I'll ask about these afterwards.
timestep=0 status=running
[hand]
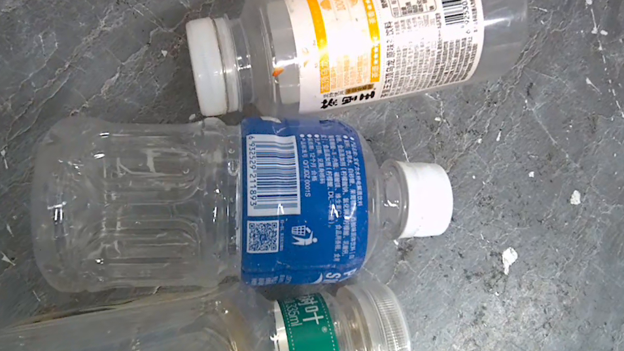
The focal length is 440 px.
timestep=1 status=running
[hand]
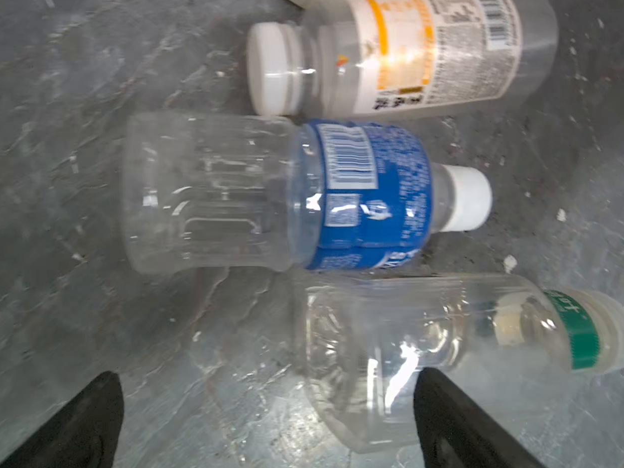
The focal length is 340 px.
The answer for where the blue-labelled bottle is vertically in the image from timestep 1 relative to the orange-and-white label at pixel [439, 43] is down.
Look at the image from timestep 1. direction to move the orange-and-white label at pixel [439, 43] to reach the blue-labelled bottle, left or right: left
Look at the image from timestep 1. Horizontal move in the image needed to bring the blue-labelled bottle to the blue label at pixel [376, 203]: right.
